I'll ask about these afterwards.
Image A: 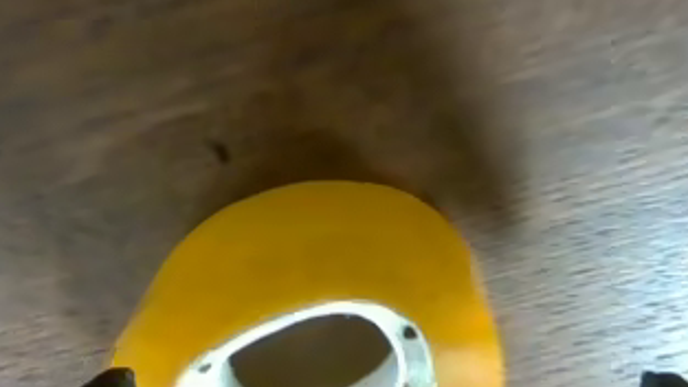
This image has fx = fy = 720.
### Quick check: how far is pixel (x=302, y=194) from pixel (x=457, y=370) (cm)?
3.4

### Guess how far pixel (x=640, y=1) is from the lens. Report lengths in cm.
9.9

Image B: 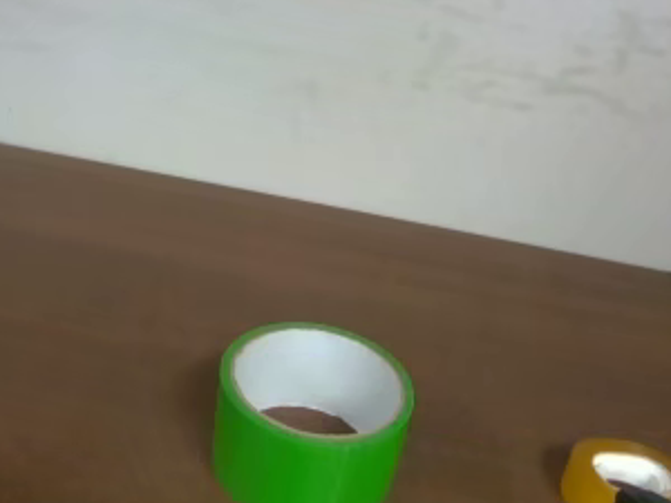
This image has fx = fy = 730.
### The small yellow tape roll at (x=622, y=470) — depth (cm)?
37.3

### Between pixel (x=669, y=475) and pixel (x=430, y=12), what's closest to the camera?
pixel (x=669, y=475)

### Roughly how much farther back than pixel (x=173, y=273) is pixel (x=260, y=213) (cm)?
10.9

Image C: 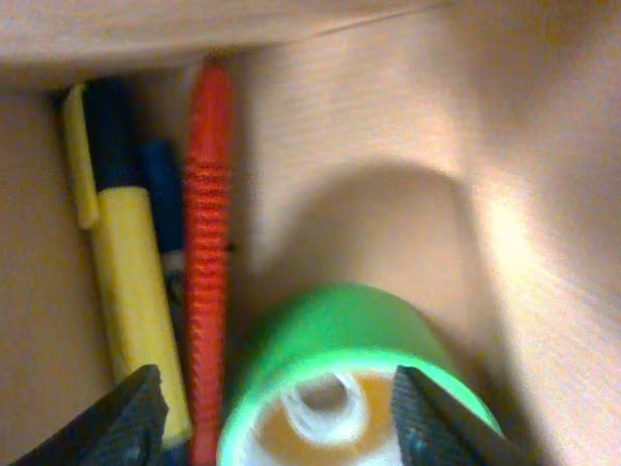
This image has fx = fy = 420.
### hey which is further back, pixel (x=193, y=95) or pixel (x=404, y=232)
pixel (x=404, y=232)

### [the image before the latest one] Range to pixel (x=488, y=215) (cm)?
63.0

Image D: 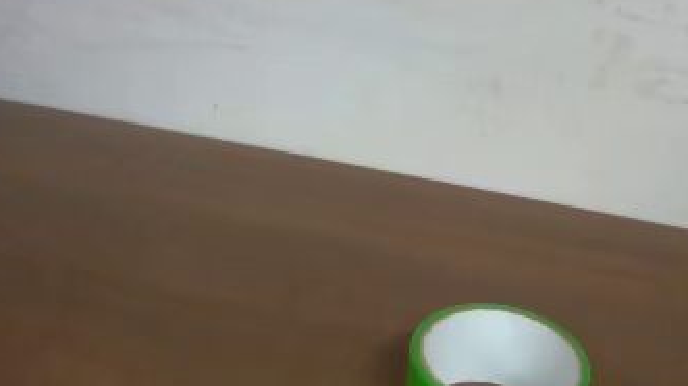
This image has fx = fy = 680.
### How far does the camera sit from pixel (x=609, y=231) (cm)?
56.1

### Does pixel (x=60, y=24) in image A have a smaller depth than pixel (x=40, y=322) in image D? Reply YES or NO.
YES.

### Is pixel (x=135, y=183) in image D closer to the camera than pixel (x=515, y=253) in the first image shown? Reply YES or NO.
NO.

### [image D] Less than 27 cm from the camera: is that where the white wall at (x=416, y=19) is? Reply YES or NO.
NO.

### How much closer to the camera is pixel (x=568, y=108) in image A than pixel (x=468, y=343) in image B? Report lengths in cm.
37.3

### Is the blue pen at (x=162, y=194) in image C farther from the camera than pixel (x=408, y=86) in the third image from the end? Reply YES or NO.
NO.

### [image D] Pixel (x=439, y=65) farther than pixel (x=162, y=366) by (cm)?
21.5

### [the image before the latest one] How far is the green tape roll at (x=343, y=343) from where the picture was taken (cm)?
12.6

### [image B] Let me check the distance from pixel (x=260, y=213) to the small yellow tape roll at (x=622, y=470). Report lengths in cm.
33.7

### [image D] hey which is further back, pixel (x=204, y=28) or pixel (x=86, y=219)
pixel (x=204, y=28)

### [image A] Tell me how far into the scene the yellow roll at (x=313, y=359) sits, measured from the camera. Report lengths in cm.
12.5

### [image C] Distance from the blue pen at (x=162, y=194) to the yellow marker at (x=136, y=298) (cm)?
3.5

